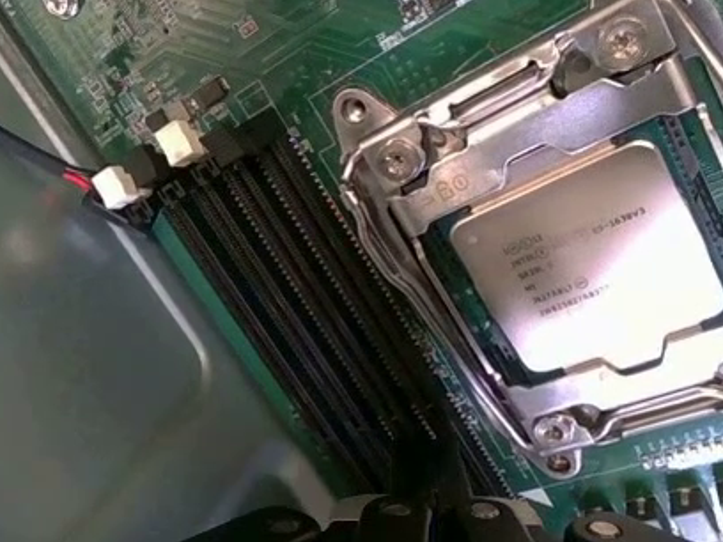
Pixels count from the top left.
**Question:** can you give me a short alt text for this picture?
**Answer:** a close-up of a green motherboard with a silver processor in its socket beside a row of long black memory slots.

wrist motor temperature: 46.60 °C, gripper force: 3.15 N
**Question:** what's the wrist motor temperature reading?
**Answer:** 46.60 °C

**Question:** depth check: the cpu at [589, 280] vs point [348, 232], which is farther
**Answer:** Point [348, 232].

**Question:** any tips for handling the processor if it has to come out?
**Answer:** release the latches first and hold it by the edges

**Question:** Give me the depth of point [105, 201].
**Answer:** 14.9 cm.

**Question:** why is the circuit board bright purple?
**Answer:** it isn't purple, the circuit board is green.

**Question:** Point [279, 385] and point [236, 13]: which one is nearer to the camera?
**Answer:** Point [236, 13].

